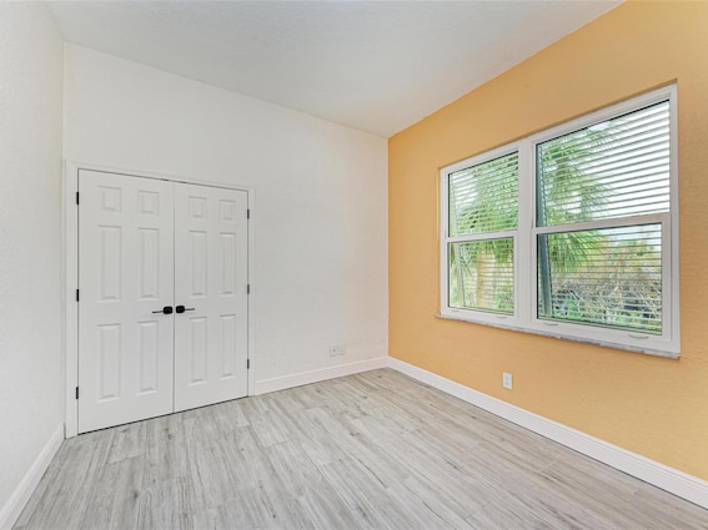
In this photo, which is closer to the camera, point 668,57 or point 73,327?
point 668,57

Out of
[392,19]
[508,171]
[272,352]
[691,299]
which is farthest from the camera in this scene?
[272,352]

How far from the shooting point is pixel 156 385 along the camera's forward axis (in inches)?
107

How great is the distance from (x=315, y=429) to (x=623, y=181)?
2795 mm

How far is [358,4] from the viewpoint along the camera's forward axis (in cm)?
199

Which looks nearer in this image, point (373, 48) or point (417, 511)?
point (417, 511)

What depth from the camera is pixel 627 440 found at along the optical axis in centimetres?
185

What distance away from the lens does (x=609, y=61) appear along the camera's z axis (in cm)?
195

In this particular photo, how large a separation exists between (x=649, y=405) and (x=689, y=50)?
2.01 meters

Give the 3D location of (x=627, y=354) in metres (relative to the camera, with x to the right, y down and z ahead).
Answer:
(1.69, 0.56, 1.86)

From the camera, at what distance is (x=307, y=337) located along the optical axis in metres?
3.45

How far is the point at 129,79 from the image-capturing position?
8.77 ft

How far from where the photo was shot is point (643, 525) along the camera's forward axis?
57.8 inches

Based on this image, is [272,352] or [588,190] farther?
[272,352]

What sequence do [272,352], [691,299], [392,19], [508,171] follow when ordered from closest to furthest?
[691,299]
[392,19]
[508,171]
[272,352]

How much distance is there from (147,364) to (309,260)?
5.55 feet

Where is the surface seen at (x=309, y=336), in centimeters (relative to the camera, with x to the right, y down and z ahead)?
(-48, 78, 346)

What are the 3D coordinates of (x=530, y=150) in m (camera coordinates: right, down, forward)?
(1.42, -0.92, 2.47)

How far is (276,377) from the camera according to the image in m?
3.26

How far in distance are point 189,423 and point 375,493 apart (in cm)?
168

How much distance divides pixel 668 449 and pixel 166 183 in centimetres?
395

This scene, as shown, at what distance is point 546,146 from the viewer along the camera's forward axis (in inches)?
94.4

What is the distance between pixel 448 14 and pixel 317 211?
2100 mm
